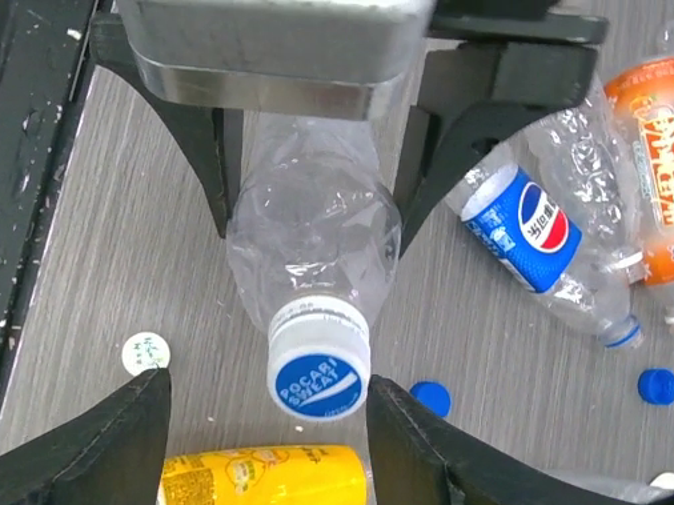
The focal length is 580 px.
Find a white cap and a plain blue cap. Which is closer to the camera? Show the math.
White cap: at (317, 373), depth ≈ 16.1 cm
Plain blue cap: at (660, 387), depth ≈ 47.8 cm
Depths: 16.1 < 47.8
Answer: white cap
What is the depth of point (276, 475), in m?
0.340
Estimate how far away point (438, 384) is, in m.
0.420
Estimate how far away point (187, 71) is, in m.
0.084
